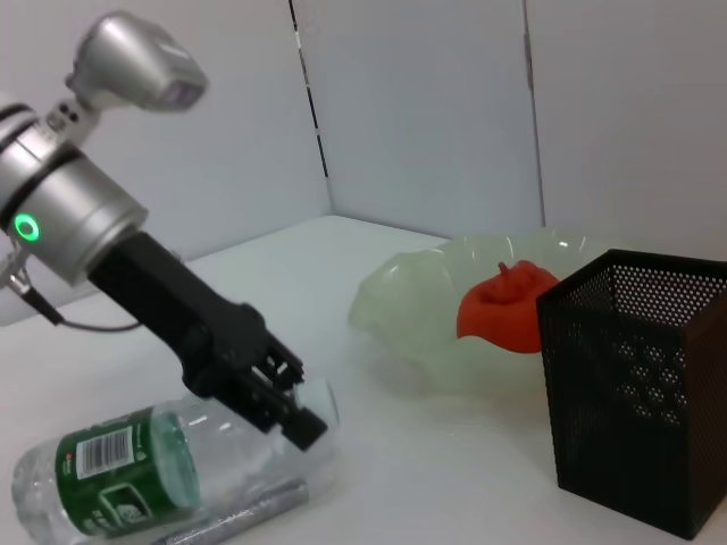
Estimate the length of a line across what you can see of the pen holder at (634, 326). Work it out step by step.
True span ~ 13.2 cm
Edges: (632, 252), (632, 516)
Span in pixels = 516 - 252 = 264 px
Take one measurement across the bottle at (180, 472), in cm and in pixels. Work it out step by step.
True span ~ 6.4 cm
Edges: (159, 404), (195, 519)
Span in pixels = sqrt((195 - 159)**2 + (519 - 404)**2) = 121 px
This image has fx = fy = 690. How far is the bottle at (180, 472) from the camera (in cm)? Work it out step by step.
Distance = focal length * true span / span in pixels = 690 * 6.4 / 121 = 36.5 cm
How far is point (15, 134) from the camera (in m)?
0.341
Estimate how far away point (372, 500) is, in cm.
38.6
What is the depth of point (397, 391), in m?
0.494
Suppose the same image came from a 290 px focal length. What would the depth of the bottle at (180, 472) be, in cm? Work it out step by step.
Distance = focal length * true span / span in pixels = 290 * 6.4 / 121 = 15.3 cm
